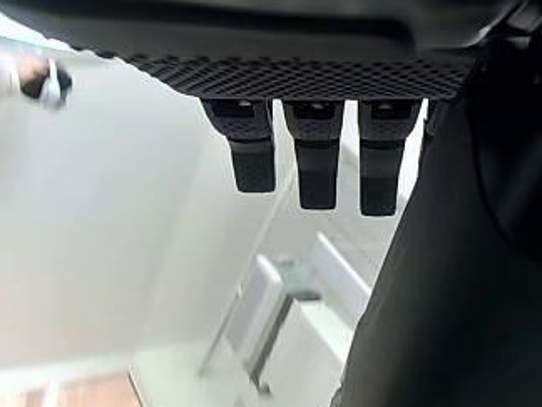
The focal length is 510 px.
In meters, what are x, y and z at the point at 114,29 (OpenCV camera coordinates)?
(-0.020, -0.022, 0.068)

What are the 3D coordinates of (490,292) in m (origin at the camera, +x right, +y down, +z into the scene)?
(0.031, 0.013, 0.069)

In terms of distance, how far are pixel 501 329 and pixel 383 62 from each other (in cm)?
4.3

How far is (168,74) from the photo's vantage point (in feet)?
0.28

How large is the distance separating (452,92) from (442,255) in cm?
2.8

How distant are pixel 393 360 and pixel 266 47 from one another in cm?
5.4

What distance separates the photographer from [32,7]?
7.2 cm

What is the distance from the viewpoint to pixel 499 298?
0.07 meters

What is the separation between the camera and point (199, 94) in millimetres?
102

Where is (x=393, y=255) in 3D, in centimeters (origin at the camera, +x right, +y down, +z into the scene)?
(2.1, 0.9, 8.6)

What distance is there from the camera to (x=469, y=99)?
2.66 inches

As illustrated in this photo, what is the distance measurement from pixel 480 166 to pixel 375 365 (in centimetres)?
4.1

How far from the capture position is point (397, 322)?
8.3cm

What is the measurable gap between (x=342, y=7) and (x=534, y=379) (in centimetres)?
6.1

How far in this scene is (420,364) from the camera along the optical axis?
7.9 centimetres

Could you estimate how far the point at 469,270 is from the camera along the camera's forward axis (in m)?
0.07

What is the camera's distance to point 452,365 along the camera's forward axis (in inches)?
2.99
